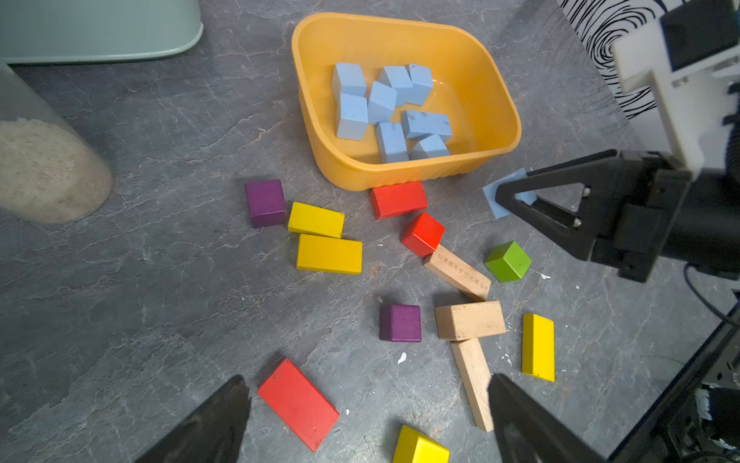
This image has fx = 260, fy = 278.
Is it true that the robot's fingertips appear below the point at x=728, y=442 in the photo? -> No
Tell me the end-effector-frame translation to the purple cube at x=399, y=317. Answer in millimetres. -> 28 millimetres to the right, 75 millimetres down, 108 millimetres forward
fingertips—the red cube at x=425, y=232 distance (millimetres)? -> 181 millimetres
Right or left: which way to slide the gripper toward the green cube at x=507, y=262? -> Right
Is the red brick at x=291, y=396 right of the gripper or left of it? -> Left
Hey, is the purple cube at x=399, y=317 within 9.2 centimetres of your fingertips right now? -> No
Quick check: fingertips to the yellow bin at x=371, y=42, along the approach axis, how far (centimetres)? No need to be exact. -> 28 centimetres
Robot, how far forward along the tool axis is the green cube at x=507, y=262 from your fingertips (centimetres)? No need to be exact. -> 18 centimetres
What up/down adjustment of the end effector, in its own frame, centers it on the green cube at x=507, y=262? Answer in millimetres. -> 66 millimetres down
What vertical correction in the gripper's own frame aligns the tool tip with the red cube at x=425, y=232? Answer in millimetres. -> 28 millimetres down
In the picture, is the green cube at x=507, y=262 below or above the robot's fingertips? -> Above
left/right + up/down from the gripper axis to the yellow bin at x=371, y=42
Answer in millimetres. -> 4 millimetres to the right, 135 millimetres up
